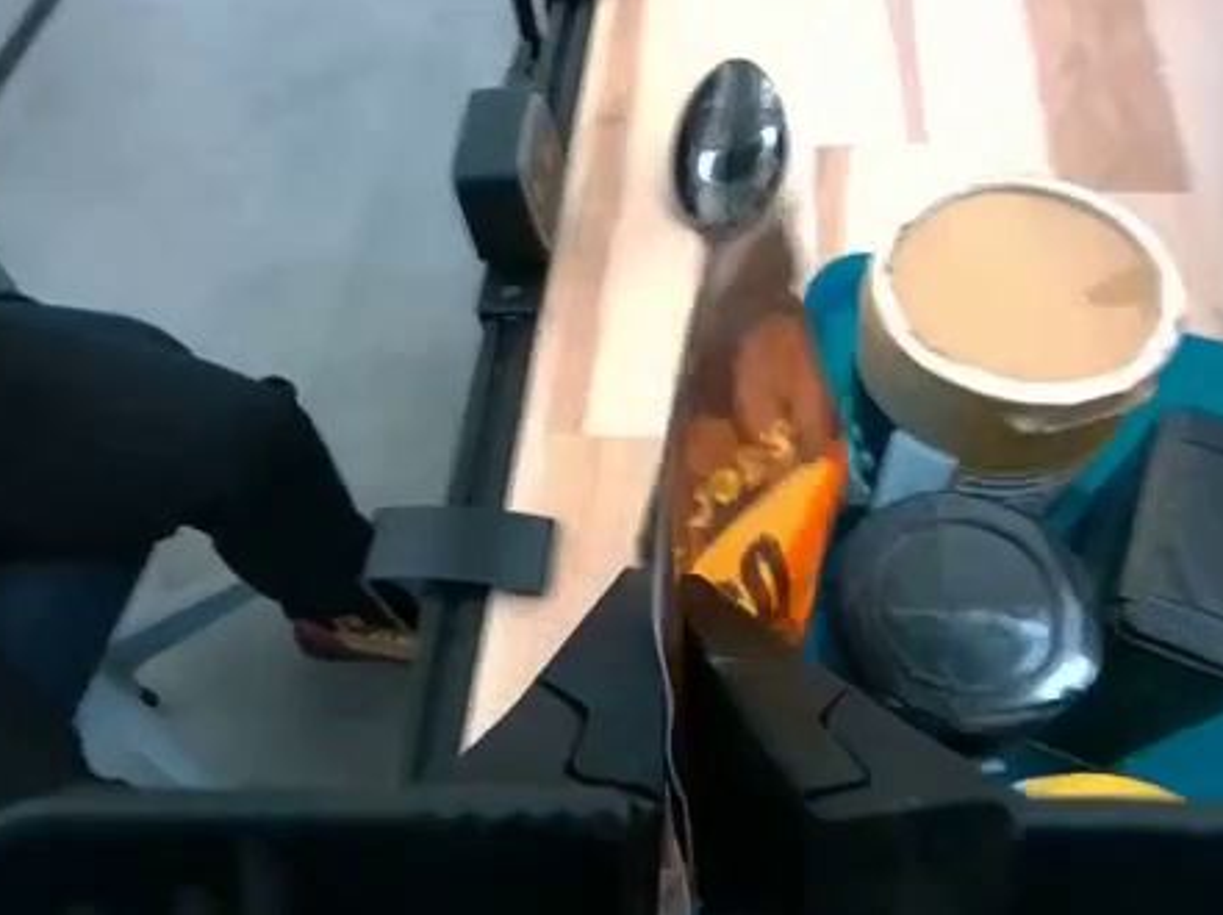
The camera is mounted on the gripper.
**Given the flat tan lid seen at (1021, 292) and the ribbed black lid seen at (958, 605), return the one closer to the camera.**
Closer: the ribbed black lid

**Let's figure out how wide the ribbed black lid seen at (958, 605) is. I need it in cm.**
I'd say 4.0 centimetres.

